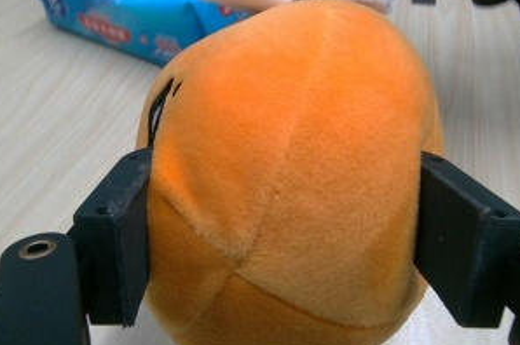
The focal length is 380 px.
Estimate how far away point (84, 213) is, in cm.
6.7
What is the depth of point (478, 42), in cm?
30.8
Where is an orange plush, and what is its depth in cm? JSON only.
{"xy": [290, 115], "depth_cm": 7.2}
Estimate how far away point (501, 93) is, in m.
0.262
